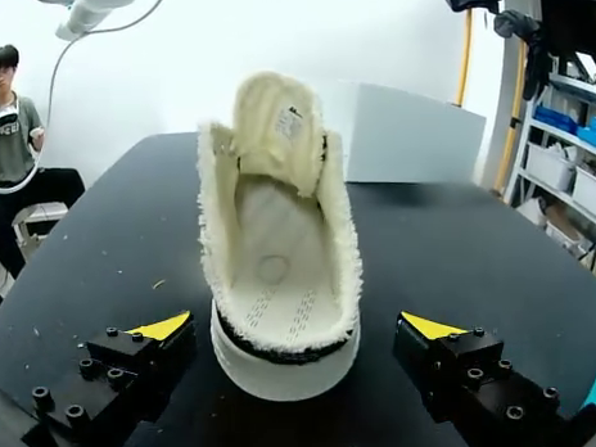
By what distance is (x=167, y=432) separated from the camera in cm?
8.3

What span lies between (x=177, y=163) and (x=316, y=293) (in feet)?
1.13

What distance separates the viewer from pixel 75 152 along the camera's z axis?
1.22 metres

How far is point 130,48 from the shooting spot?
3.439 ft

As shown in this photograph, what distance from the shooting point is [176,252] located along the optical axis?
202mm

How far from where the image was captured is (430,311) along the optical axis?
167 mm

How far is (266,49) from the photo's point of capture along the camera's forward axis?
4.097 feet

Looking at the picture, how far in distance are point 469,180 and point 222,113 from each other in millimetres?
1295

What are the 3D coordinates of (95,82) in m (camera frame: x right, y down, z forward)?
(-1.162, -0.809, 1.074)

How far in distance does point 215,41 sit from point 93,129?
34.39 inches

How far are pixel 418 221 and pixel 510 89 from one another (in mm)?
2162

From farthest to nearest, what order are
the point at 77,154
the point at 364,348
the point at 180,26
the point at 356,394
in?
1. the point at 77,154
2. the point at 180,26
3. the point at 364,348
4. the point at 356,394

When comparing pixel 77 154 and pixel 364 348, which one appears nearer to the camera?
pixel 364 348

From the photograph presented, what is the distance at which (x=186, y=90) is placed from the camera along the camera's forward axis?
1.26 meters

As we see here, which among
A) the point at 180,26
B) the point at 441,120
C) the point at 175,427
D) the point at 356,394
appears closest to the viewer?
the point at 175,427

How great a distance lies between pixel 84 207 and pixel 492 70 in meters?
2.36

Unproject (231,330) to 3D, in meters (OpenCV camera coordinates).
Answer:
(-0.025, 0.040, 0.094)

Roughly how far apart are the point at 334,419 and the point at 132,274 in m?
0.17

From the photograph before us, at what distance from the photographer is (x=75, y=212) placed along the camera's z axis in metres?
0.24

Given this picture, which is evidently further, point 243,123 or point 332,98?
point 332,98

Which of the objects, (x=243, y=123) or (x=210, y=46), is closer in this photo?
(x=243, y=123)

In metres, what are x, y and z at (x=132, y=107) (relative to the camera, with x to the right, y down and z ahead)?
(-0.924, -0.652, 1.215)

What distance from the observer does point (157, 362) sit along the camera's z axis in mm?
72
